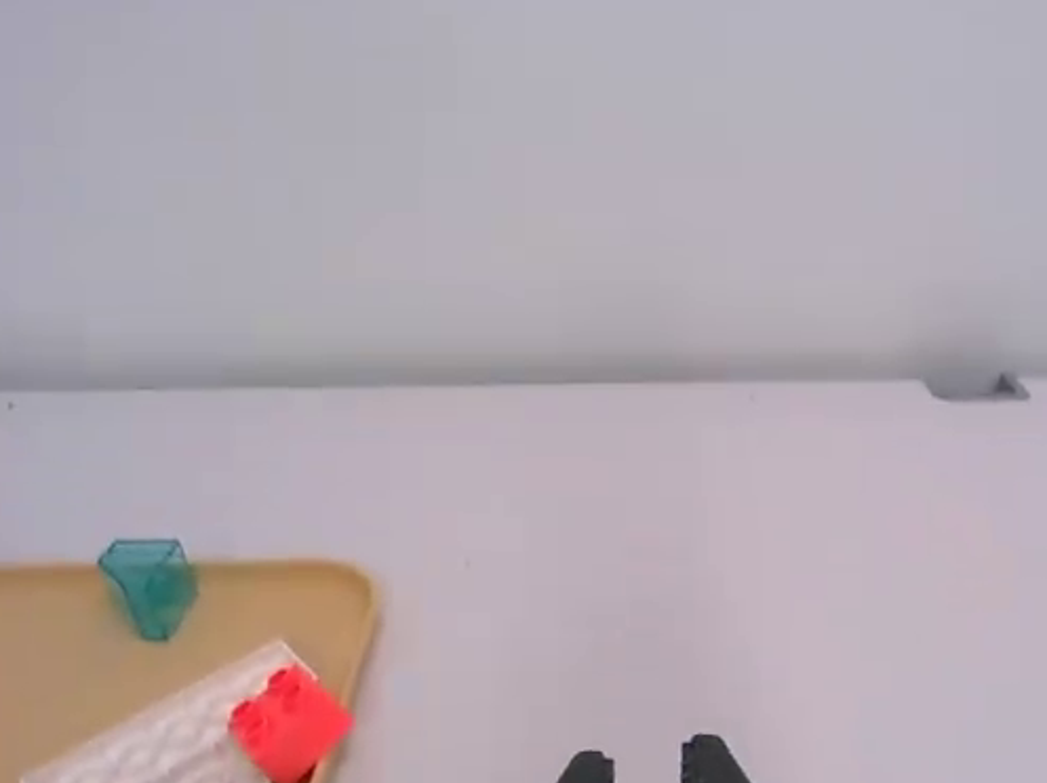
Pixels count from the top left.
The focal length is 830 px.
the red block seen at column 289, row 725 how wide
3.5 cm.
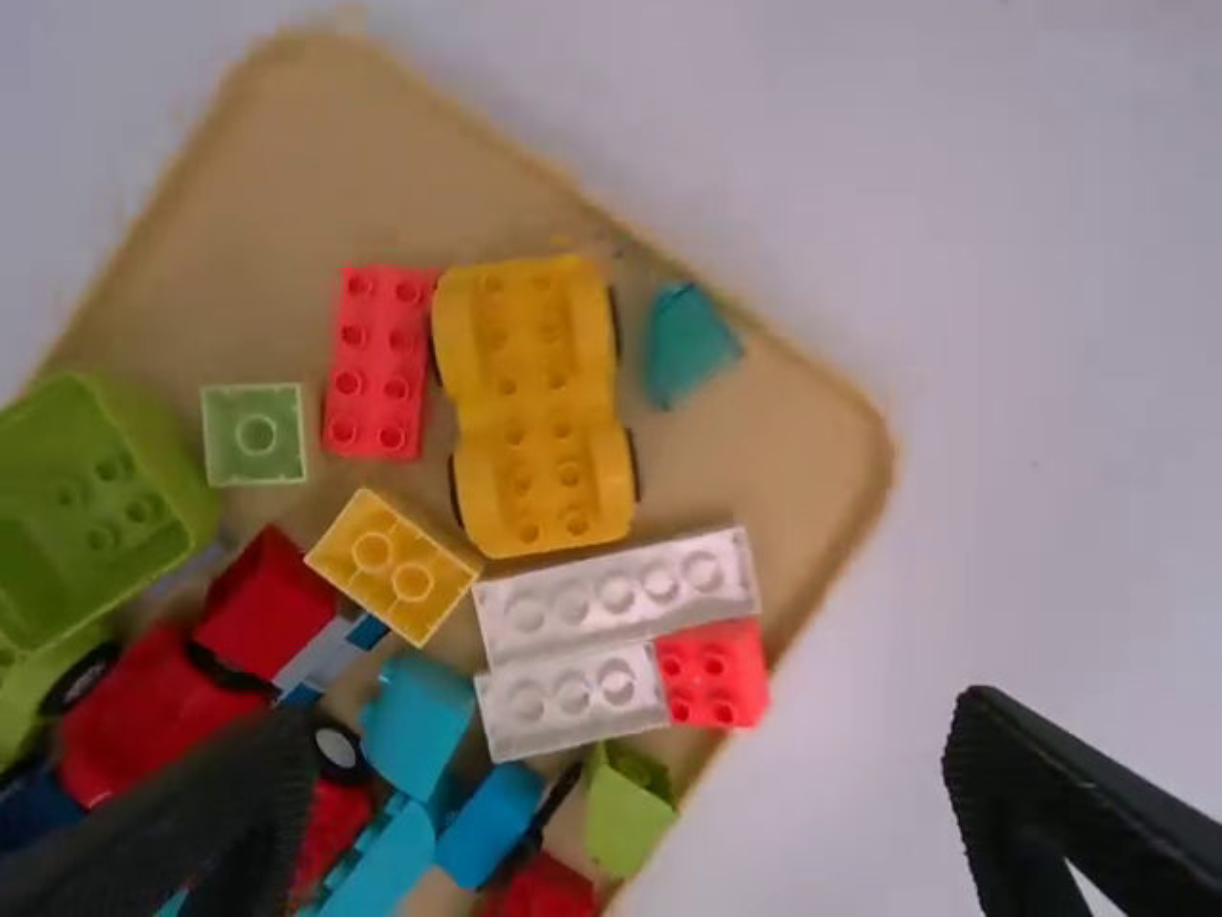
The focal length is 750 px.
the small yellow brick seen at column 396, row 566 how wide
5.0 cm.
